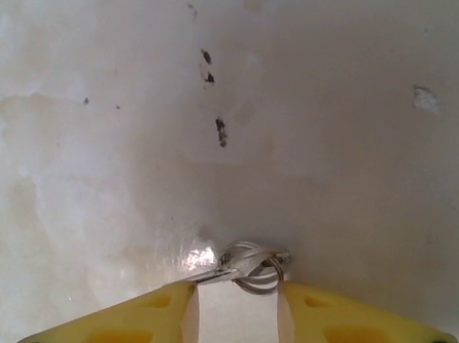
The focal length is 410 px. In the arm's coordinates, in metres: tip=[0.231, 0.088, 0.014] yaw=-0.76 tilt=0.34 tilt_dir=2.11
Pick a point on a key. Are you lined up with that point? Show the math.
Key: pixel (246, 265)
Where the gripper would land: (245, 285)
Offset right in the picture ~ 0.000 m
Offset up in the picture ~ 0.006 m
Picture right, in the arm's axes = (cos(yaw), sin(yaw)) = (cos(-0.76), sin(-0.76)) = (0.725, -0.689)
Picture up, in the arm's axes = (-sin(yaw), cos(yaw)) = (0.689, 0.725)
Move = offset right * picture right + offset up * picture up = 0.000 * (0.725, -0.689) + 0.006 * (0.689, 0.725) = (0.004, 0.004) m
New position = tip + move = (0.231, 0.088) + (0.004, 0.004) = (0.235, 0.092) m
Distance to move = sqrt(0.004**2 + 0.004**2) = 0.006 m
Lined up (within 0.02 m)? 0.006 < 0.02, so yes
